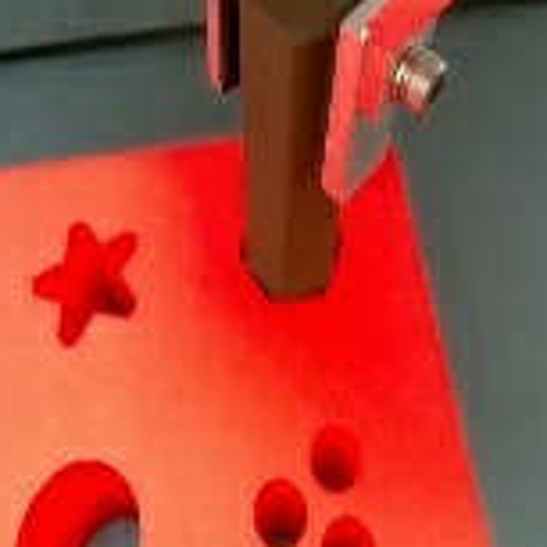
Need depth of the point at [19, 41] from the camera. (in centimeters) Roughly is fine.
31 cm
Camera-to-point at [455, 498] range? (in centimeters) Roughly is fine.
16 cm
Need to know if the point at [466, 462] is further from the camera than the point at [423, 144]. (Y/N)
N
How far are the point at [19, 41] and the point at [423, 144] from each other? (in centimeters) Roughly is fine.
23 cm
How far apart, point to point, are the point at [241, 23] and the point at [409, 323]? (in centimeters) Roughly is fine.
9 cm
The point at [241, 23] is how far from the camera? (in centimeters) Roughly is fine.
13 cm
